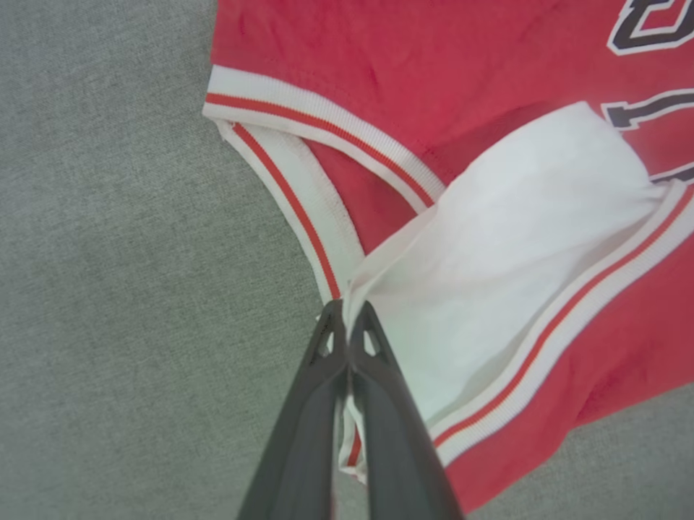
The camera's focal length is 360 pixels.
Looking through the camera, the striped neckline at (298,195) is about 14.7 cm away.
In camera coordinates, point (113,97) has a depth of 15.4 cm.
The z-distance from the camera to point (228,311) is 15.4 cm.
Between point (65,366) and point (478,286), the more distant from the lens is point (65,366).
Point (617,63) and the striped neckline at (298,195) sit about 14.2 cm from each other.
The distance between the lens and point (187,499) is 16.2 cm.
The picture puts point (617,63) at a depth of 13.7 cm.
